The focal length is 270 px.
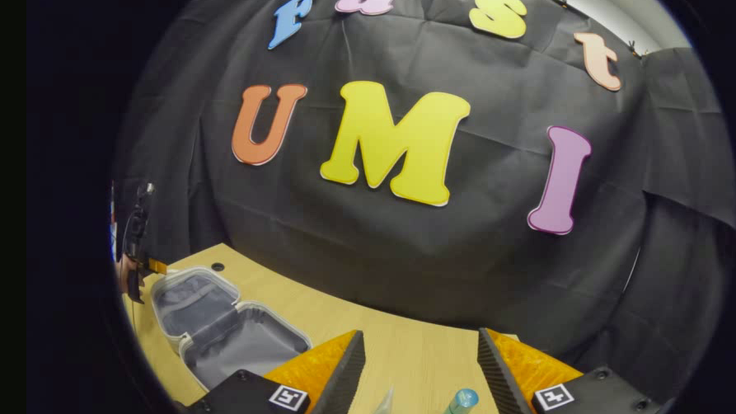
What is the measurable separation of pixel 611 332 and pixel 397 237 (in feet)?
3.286

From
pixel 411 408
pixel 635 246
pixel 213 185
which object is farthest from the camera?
pixel 213 185

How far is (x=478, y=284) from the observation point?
0.640m

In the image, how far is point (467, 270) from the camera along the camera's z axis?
635mm

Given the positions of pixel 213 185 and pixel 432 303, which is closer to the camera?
pixel 432 303

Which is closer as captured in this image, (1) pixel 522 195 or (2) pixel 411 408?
(2) pixel 411 408

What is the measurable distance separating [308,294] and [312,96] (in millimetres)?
690

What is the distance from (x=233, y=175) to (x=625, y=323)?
1655 mm

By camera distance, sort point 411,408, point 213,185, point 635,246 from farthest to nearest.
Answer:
point 213,185, point 635,246, point 411,408

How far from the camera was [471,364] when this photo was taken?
491mm

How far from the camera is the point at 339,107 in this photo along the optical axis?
0.708 metres

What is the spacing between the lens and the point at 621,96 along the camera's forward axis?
44.5 cm

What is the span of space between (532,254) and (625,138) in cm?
56.4

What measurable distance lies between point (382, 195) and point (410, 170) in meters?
0.103

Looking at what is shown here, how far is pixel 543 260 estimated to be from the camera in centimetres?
59.2

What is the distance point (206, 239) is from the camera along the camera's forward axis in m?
0.972

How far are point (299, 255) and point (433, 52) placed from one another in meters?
0.795

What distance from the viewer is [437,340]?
0.594 m

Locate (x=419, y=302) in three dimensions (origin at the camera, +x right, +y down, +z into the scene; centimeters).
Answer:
(14.2, 31.6, 70.0)

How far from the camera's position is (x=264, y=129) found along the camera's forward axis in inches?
32.01

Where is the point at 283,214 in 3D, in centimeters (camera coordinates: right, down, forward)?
(-27.5, 2.3, 80.4)

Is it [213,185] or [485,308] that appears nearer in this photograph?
[485,308]

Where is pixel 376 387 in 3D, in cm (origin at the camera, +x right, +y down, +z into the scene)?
(-0.8, 41.6, 41.3)
